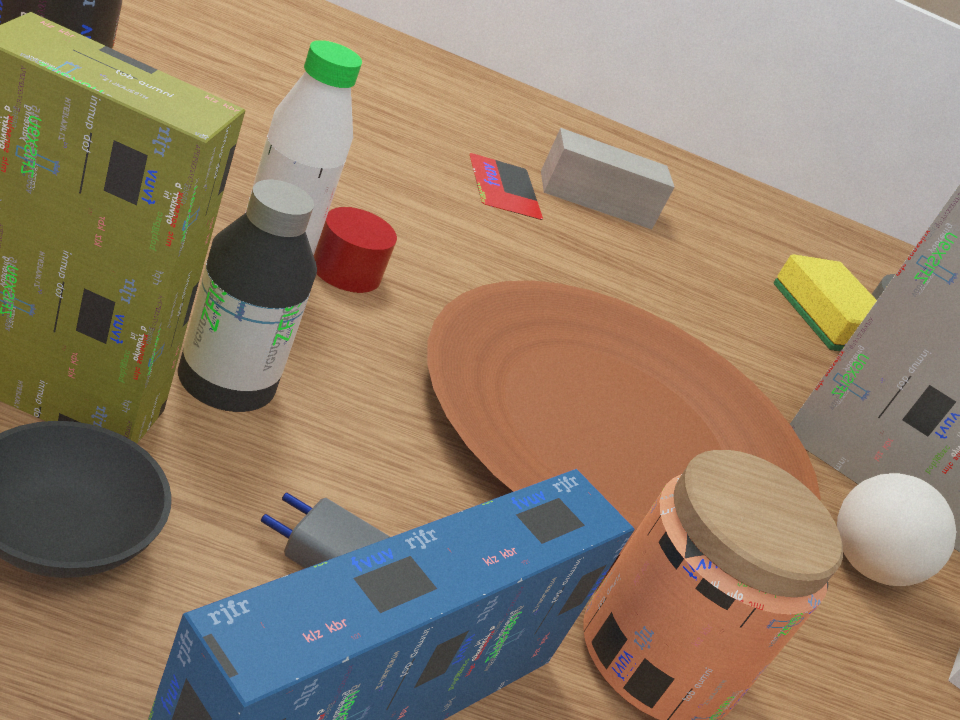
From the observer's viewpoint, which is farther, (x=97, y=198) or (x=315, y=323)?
(x=315, y=323)

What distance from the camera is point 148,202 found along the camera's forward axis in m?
0.438

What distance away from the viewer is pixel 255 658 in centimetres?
33.8

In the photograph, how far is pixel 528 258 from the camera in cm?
81.9

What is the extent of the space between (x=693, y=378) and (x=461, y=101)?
1.320 ft

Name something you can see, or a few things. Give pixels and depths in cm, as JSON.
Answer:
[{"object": "jar", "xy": [711, 586], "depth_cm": 45.7}, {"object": "sponge", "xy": [825, 297], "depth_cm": 89.4}]

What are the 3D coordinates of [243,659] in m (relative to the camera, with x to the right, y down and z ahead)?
(-0.074, 0.093, 0.337)

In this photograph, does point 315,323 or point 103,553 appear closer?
point 103,553

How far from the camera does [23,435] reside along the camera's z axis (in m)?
0.469

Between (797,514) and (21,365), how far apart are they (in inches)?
14.15

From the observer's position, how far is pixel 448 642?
403mm

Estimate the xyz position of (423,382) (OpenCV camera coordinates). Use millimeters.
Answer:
(-34, 13, 647)

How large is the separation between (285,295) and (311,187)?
120 millimetres

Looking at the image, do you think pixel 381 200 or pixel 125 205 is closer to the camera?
pixel 125 205

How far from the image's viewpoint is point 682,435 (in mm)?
699

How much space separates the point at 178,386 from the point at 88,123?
176 mm

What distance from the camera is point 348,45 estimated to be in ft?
3.339

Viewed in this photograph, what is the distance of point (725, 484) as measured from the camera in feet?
1.582
